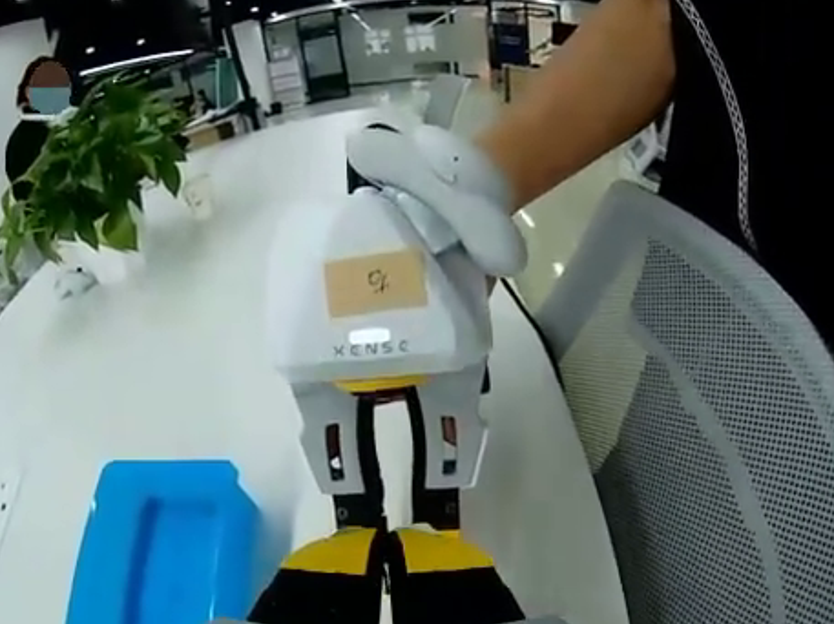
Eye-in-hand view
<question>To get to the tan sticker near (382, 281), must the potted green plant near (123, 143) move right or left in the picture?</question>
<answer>right</answer>
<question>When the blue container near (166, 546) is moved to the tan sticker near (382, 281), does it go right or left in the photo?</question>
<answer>right</answer>
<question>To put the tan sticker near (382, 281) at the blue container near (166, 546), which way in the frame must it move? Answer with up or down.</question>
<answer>down</answer>
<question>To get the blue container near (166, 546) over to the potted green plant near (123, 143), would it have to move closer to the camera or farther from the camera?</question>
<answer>farther</answer>
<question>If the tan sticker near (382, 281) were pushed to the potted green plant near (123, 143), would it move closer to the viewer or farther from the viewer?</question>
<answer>farther</answer>
